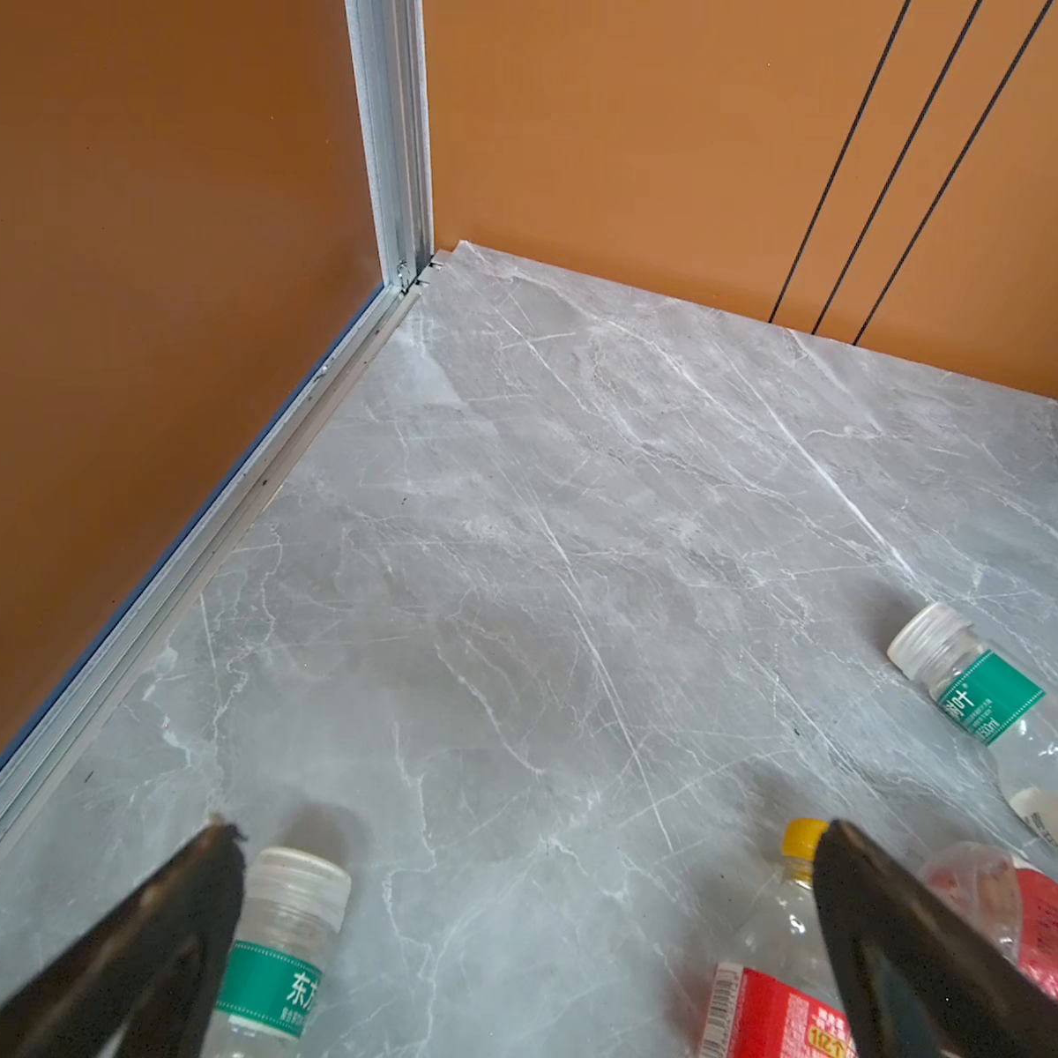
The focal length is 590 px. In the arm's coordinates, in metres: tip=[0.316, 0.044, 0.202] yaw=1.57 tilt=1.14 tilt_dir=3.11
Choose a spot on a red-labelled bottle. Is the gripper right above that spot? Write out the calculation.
Red-labelled bottle: pixel (778, 989)
Where the gripper would land: (487, 965)
Offset right in the image ≈ 0.095 m
Offset up in the image ≈ -0.010 m
Image right, in the arm's axes = (cos(yaw), sin(yaw)) = (cos(1.57), sin(1.57)) = (0.001, 1.000)
Image up, in the arm's axes = (-sin(yaw), cos(yaw)) = (-1.000, 0.001)
Move = offset right × image right + offset up × image up = 0.095 × (0.001, 1.000) + (-0.010) × (-1.000, 0.001) = (0.010, 0.095) m
New position = tip + move = (0.316, 0.044) + (0.010, 0.095) = (0.326, 0.139) m
Distance to move = √(0.010² + 0.095²) = 0.096 m
Lined up (within 0.02 m)? 0.096 ≥ 0.02, so no
